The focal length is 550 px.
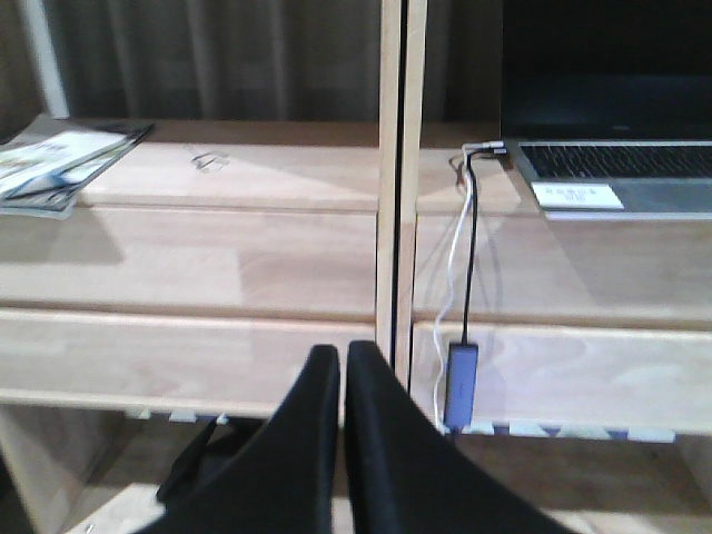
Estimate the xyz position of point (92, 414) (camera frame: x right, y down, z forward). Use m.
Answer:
(-0.499, 0.337, 1.102)

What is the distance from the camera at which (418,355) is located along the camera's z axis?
713 millimetres

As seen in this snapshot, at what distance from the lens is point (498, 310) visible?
673mm

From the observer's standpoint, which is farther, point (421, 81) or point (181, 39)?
point (181, 39)

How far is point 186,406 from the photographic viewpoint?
0.783 metres

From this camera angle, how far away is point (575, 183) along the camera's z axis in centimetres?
61.2

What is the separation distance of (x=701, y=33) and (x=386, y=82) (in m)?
0.472

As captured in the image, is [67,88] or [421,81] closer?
[421,81]

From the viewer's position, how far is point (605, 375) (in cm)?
70.0

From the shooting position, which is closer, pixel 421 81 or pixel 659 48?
pixel 421 81

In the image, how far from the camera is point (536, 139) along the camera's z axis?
736 millimetres

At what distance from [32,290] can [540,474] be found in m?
0.957

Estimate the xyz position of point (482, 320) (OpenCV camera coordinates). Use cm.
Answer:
(17.2, 9.4, 68.3)

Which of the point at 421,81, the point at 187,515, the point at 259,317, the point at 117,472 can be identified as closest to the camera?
the point at 187,515

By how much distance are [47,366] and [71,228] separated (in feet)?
0.792

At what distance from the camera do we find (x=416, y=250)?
0.644 meters

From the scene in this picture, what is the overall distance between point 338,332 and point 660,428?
17.42 inches

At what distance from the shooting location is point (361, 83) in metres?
0.956

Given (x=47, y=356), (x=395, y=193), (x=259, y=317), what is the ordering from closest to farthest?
1. (x=395, y=193)
2. (x=259, y=317)
3. (x=47, y=356)

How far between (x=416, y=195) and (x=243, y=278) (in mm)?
239

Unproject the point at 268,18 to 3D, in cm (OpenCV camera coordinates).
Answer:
(-12.4, -37.5, 91.1)

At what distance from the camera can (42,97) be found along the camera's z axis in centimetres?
95.1

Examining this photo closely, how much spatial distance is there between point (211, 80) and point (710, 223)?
2.521ft
